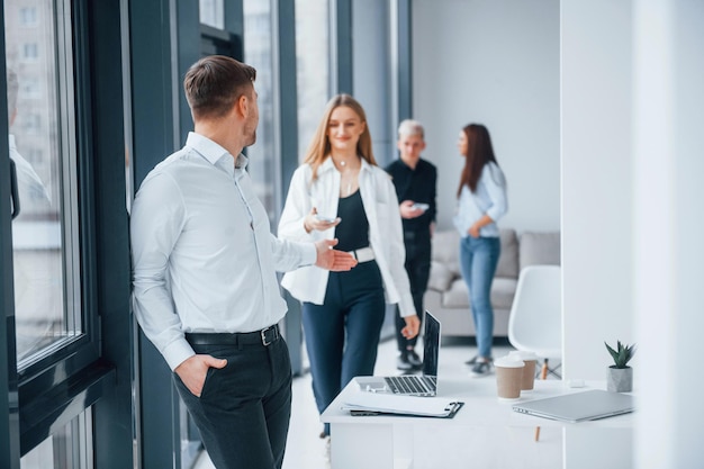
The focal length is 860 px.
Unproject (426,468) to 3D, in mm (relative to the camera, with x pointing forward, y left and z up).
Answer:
(4062, -355, -1111)

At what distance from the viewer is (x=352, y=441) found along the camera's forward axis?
2.52m

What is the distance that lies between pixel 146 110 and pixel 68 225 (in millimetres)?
536

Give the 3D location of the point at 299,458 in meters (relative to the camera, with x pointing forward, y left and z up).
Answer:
(4.18, 0.26, -1.09)

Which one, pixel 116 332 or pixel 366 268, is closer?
pixel 116 332

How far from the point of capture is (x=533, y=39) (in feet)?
26.6

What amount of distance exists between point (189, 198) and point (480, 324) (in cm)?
441

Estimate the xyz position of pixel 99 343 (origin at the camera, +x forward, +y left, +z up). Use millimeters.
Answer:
(2416, 713, -308)

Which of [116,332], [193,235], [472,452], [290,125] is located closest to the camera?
[193,235]

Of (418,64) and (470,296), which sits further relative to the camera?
(418,64)

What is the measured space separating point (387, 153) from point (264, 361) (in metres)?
6.04

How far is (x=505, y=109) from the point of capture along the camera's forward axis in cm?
820

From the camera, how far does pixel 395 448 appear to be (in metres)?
3.26

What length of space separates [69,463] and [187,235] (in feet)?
2.62

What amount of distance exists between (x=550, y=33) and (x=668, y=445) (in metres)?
7.87

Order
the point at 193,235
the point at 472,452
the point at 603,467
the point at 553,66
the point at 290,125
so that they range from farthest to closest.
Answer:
the point at 553,66
the point at 290,125
the point at 472,452
the point at 603,467
the point at 193,235

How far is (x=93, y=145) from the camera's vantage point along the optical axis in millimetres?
2373

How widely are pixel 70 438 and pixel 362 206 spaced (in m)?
1.85

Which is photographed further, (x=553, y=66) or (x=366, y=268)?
(x=553, y=66)

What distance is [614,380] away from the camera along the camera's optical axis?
8.98ft

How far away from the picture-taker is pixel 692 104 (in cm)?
68

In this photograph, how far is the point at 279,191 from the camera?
5758 millimetres

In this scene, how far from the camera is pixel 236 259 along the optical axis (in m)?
2.06
